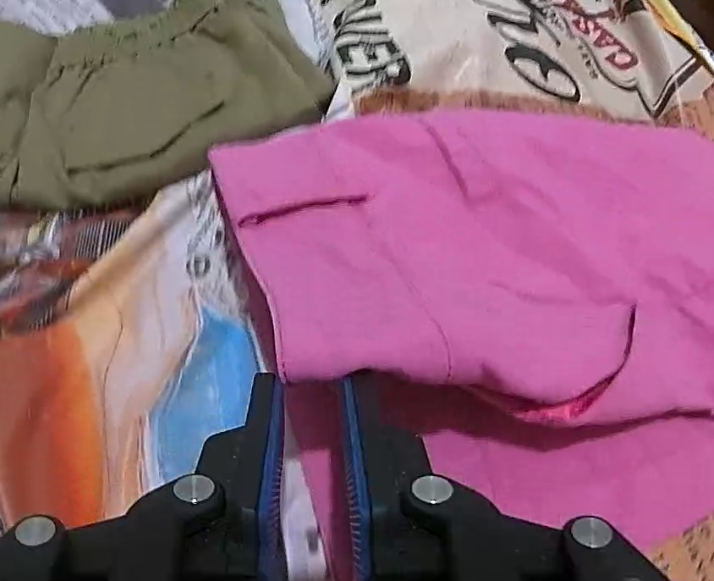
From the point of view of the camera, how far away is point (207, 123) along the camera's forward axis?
311 millimetres

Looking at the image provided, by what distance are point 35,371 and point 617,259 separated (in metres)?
0.280

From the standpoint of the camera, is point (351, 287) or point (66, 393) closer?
point (351, 287)

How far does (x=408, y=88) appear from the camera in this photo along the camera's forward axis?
1.015ft

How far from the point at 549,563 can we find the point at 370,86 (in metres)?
0.287

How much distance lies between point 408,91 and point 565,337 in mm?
213

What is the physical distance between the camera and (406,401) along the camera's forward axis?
14.7cm

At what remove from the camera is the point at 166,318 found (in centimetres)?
25.3

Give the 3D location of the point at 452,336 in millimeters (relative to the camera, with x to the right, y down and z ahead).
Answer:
(27, 13, 145)

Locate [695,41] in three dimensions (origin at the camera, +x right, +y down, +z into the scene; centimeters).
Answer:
(39.5, -27.2, 45.3)

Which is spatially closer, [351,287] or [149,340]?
[351,287]

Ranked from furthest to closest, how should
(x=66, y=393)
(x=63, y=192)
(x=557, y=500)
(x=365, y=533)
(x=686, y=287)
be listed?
(x=63, y=192) > (x=66, y=393) > (x=686, y=287) > (x=557, y=500) > (x=365, y=533)

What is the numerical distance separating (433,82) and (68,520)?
0.324 meters

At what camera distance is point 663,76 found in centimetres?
37.2

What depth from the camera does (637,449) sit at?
147mm

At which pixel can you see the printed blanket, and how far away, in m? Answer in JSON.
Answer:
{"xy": [110, 356], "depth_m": 0.254}

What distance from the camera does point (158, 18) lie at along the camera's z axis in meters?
0.381

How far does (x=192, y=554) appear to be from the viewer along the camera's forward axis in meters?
0.068
